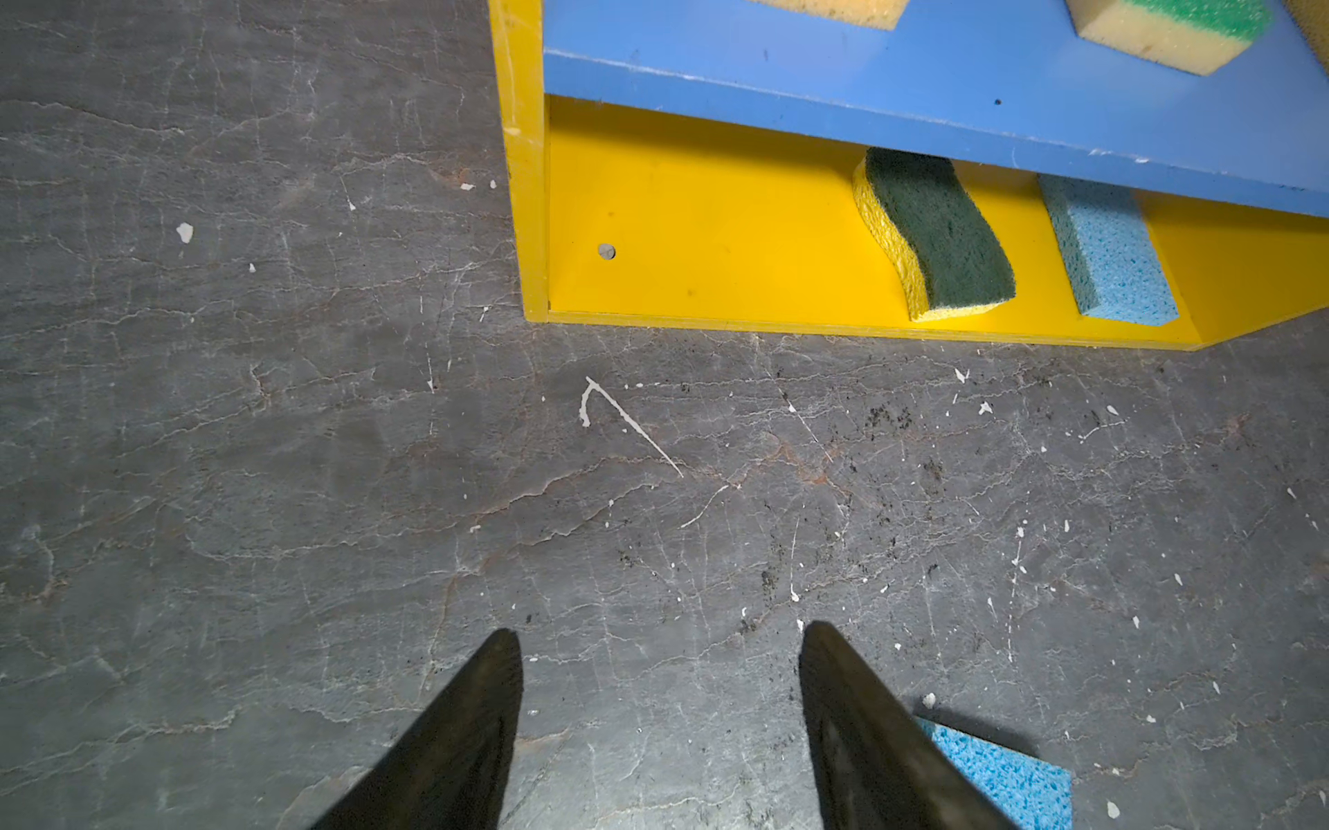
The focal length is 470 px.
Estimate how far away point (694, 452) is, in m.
0.247
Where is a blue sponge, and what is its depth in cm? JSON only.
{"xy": [1118, 283], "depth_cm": 32.6}
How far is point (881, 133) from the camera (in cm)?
14.9
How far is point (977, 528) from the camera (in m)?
0.272
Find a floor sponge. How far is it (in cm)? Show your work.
Pixel: (920, 214)
Opposite edges: (886, 250), (976, 206)
Apparent size = sqrt((976 - 886)^2 + (250 - 206)^2) = 100 px
Physical size: about 6.6 cm
Distance from the camera = focal length * physical size / apparent size = 470 * 6.6 / 100 = 31.0 cm
